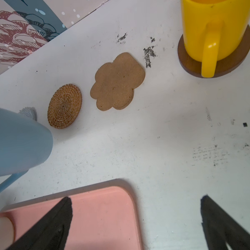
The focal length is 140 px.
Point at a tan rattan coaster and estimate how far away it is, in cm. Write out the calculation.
Pixel: (64, 105)
Endpoints: (54, 127), (75, 85)
Size in the image = √((75 - 54)² + (127 - 85)²) = 47 px
Real size ≈ 10.7 cm
Distance = focal length × real size / size in the image = 140 × 10.7 / 47 = 31.9 cm
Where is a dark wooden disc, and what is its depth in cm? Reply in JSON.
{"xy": [230, 65], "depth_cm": 21.4}
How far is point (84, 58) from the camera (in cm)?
36.3
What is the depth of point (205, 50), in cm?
15.3
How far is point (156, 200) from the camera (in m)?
0.22
